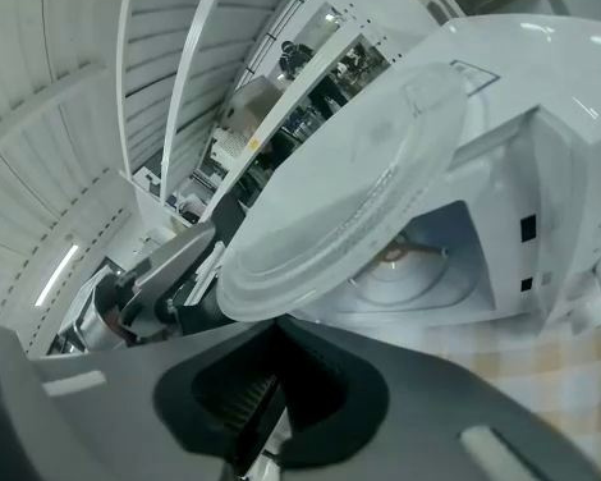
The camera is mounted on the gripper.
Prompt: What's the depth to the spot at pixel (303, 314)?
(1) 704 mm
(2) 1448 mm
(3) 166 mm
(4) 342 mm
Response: (4) 342 mm

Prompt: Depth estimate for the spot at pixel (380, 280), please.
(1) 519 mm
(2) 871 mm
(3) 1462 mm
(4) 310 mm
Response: (4) 310 mm

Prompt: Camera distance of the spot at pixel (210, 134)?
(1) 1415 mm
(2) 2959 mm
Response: (1) 1415 mm

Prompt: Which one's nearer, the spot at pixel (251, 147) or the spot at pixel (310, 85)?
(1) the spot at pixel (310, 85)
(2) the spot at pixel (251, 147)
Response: (1) the spot at pixel (310, 85)

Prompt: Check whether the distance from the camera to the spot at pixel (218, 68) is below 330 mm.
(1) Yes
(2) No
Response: (2) No

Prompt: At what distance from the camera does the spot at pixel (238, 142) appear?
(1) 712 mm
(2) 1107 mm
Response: (2) 1107 mm

